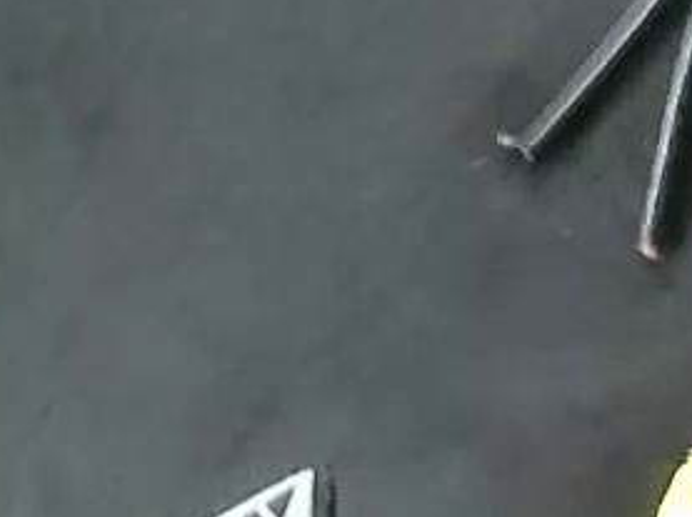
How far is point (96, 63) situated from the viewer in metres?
0.200

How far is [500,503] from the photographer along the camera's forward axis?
160 mm

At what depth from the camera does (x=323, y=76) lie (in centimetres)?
18.2

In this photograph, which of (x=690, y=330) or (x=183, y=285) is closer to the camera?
(x=690, y=330)

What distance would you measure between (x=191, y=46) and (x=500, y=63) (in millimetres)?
54

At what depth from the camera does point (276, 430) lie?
0.176 metres

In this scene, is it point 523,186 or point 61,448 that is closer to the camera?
point 523,186

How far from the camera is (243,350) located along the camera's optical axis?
0.591 ft

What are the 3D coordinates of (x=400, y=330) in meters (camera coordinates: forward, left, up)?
(0.170, -0.008, -0.011)

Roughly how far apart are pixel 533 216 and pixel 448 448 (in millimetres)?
36

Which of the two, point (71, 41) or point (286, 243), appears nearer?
point (286, 243)

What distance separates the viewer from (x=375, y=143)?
177 mm

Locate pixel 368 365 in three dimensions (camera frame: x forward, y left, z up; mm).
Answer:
(171, -3, -16)

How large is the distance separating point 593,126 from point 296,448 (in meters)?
0.066

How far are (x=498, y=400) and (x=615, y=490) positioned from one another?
0.82 inches

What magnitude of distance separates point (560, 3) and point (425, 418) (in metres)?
0.064

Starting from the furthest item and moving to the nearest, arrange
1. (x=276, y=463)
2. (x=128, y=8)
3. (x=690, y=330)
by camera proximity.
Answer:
(x=128, y=8), (x=276, y=463), (x=690, y=330)

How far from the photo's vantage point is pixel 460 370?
166mm

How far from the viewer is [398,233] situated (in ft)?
0.567

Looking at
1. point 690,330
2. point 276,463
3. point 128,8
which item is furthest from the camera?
point 128,8

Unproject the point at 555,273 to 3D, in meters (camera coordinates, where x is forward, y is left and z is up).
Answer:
(0.162, -0.030, -0.002)

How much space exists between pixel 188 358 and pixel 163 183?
30mm

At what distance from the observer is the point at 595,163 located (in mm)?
163
